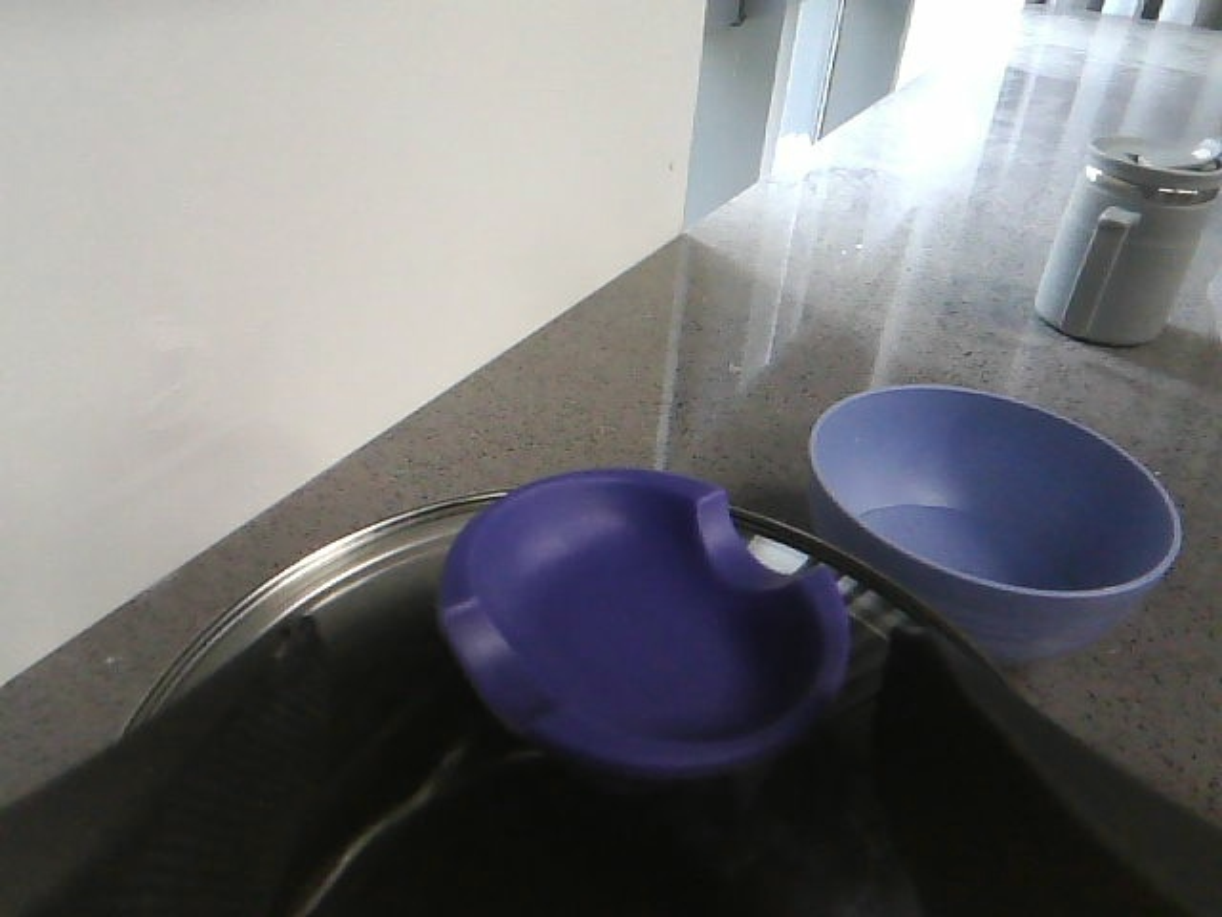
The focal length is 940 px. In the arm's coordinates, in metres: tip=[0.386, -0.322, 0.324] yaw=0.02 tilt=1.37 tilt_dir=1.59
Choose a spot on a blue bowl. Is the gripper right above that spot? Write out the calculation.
Blue bowl: pixel (986, 501)
Where the gripper would land: (606, 729)
Error right in the image ≈ 0.193 m
Error up in the image ≈ 0.292 m
Image right, in the arm's axes = (cos(yaw), sin(yaw)) = (cos(0.02), sin(0.02)) = (1.000, 0.020)
Image up, in the arm's axes = (-sin(yaw), cos(yaw)) = (-0.020, 1.000)
Move = error right × image right + error up × image up = 0.193 × (1.000, 0.020) + 0.292 × (-0.020, 1.000) = (0.187, 0.296) m
Target = tip + move = (0.386, -0.322) + (0.187, 0.296) = (0.573, -0.026) m
Length of the move = √(0.187² + 0.296²) = 0.350 m
Lined up (within 0.02 m)? 0.350 ≥ 0.02, so no
